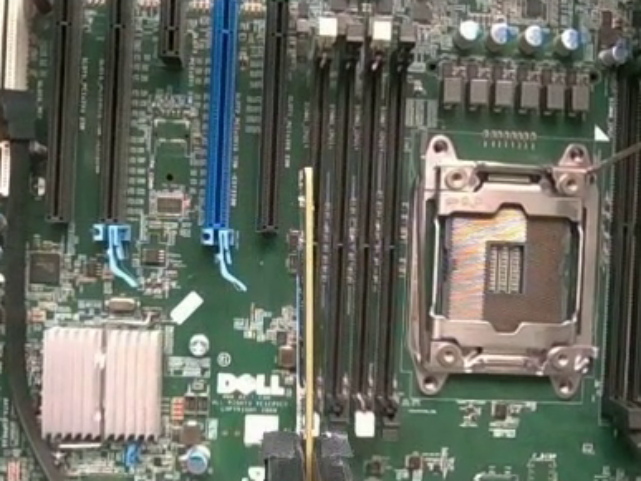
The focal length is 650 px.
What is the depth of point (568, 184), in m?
0.262
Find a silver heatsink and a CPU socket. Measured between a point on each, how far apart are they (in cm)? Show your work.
Silver heatsink: at (98, 382), depth ≈ 25.1 cm
CPU socket: at (501, 259), depth ≈ 26.4 cm
Gap in the image plane ≈ 16.6 cm
Depth gap = 26.4 - 25.1 = 1.3 cm
Distance = sqrt(gap in the image plane^2 + depth gap^2) = sqrt(16.6^2 + 1.3^2) = 16.7 cm
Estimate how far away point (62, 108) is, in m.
0.252
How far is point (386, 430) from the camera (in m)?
0.245
